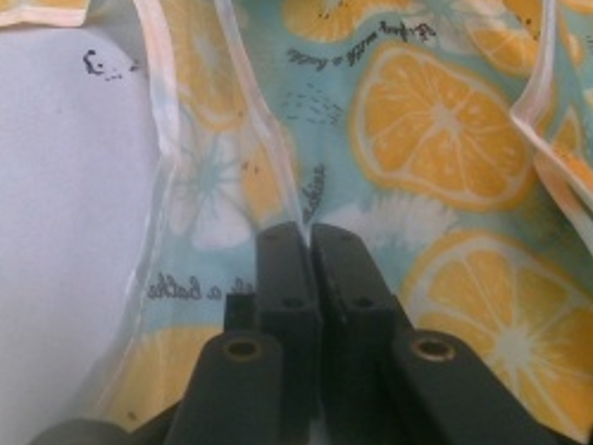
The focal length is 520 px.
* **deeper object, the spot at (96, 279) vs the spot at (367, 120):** the spot at (367, 120)
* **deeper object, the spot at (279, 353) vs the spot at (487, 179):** the spot at (487, 179)
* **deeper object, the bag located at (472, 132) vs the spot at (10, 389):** the bag located at (472, 132)
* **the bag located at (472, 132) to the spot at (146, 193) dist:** 7.1 cm
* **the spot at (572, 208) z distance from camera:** 9.9 cm
